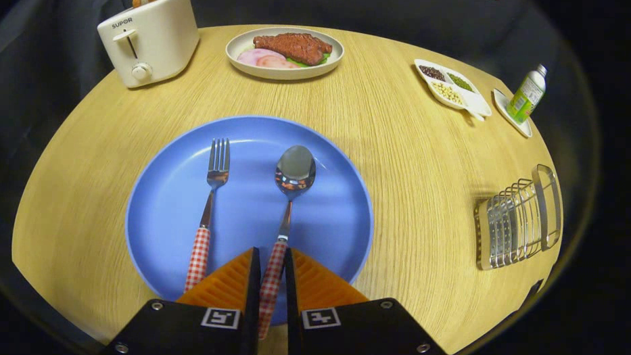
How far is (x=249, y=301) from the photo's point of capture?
3.30 inches

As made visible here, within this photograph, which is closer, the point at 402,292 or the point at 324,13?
the point at 402,292

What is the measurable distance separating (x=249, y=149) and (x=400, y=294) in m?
0.22

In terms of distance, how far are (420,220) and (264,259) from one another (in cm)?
15.6

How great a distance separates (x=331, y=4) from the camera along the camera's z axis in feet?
1.42

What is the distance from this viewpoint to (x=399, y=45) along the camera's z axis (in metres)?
0.44

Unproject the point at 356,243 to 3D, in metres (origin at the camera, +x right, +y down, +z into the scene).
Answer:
(0.034, 0.060, 0.169)

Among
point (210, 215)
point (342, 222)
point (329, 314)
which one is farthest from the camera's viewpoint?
point (342, 222)

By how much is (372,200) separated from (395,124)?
0.13 m

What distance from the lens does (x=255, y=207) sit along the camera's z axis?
18.6 cm

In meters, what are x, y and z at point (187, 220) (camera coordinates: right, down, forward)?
(-0.109, 0.046, 0.166)

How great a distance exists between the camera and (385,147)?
252mm

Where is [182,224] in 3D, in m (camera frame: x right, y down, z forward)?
(-0.112, 0.049, 0.164)

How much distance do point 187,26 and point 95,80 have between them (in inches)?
22.19

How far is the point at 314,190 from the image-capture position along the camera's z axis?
20.0cm

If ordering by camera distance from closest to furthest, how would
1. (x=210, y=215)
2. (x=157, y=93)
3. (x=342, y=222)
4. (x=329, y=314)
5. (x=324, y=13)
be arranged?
(x=329, y=314), (x=210, y=215), (x=342, y=222), (x=157, y=93), (x=324, y=13)

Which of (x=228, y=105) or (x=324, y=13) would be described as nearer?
(x=228, y=105)

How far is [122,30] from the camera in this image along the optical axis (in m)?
0.14

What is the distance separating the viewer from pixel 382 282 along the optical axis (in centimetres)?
17.4

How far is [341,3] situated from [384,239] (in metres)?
0.65

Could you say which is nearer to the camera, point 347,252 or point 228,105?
point 347,252

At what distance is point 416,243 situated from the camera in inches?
7.70

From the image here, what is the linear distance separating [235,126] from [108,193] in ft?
0.57
